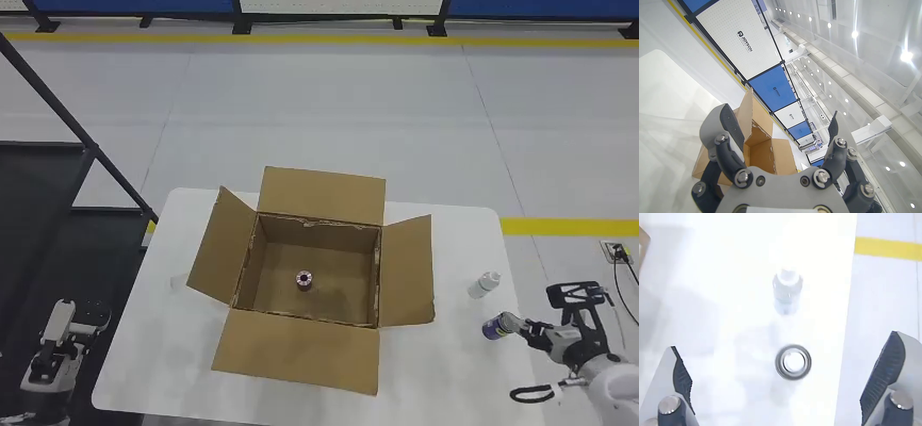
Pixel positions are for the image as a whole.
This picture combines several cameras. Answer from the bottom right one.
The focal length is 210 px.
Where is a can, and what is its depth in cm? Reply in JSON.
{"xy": [794, 360], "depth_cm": 33.4}
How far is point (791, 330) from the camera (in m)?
0.34
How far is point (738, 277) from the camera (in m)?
0.36
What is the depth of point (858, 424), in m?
0.86
